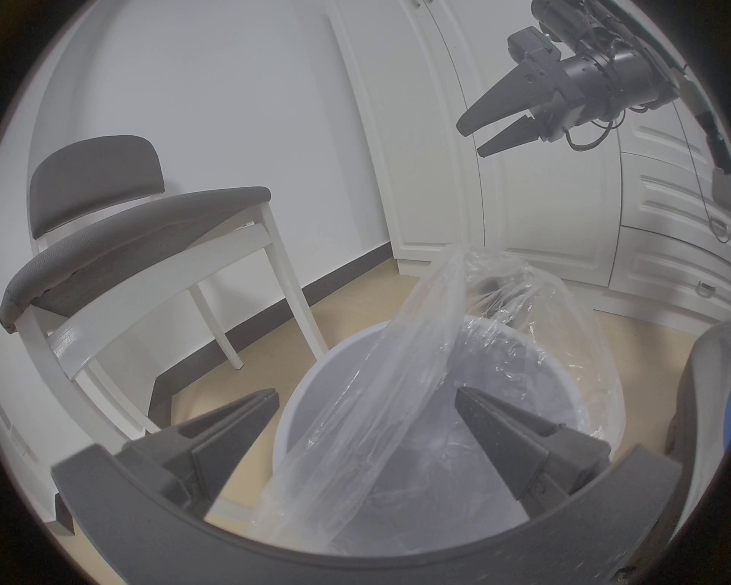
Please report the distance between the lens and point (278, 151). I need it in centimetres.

63.5

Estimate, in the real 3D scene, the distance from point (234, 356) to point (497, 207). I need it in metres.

0.933

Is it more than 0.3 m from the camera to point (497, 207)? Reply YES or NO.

YES

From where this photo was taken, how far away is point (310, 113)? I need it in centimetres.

66.9

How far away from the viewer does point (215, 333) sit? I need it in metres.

0.507

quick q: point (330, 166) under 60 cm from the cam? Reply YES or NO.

NO

